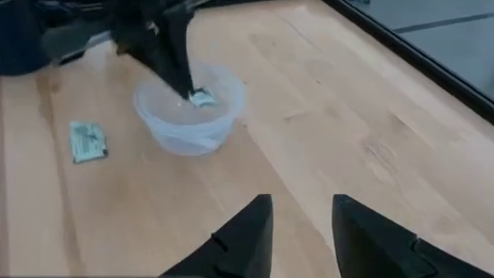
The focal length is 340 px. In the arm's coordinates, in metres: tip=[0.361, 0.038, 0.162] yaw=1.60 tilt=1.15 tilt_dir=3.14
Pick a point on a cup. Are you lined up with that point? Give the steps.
Cup: at (191, 115)
Where the gripper would land if it went straight down: below the picture
Gap right in the picture ~ -0.083 m
Gap up in the picture ~ 0.228 m
Picture right, in the arm's axes = (cos(yaw), sin(yaw)) = (cos(1.60), sin(1.60)) = (-0.029, 1.000)
Picture up, in the arm's axes = (-sin(yaw), cos(yaw)) = (-1.000, -0.029)
Move = gap right * picture right + gap up * picture up = -0.083 * (-0.029, 1.000) + 0.228 * (-1.000, -0.029) = (-0.226, -0.090) m
Target = tip + move = (0.361, 0.038) + (-0.226, -0.090) = (0.135, -0.052) m
Length of the move = sqrt((-0.226)**2 + (-0.090)**2) = 0.243 m
Lined up (within 0.02 m)? 0.243 >= 0.02, so no
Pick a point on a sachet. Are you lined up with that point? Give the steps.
Sachet: at (203, 96)
Where the gripper would land if it went straight down: below the picture
Gap right in the picture ~ -0.072 m
Gap up in the picture ~ 0.243 m
Picture right, in the arm's axes = (cos(yaw), sin(yaw)) = (cos(1.60), sin(1.60)) = (-0.029, 1.000)
Picture up, in the arm's axes = (-sin(yaw), cos(yaw)) = (-1.000, -0.029)
Move = gap right * picture right + gap up * picture up = -0.072 * (-0.029, 1.000) + 0.243 * (-1.000, -0.029) = (-0.241, -0.079) m
Target = tip + move = (0.361, 0.038) + (-0.241, -0.079) = (0.120, -0.041) m
Length of the move = sqrt((-0.241)**2 + (-0.079)**2) = 0.254 m
Lined up (within 0.02 m)? 0.254 >= 0.02, so no
